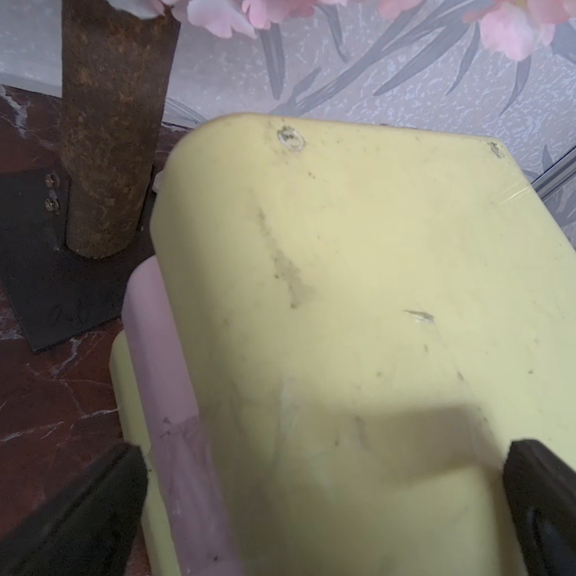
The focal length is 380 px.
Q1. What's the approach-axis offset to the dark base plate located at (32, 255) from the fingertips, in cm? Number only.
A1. 18.5

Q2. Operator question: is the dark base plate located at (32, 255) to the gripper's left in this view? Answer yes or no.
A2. Yes

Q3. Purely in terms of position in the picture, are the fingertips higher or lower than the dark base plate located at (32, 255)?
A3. Lower

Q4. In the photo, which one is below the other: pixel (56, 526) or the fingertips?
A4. Pixel (56, 526)

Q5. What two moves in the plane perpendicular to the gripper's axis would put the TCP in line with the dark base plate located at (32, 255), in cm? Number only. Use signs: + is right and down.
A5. [-21.6, 4.3]

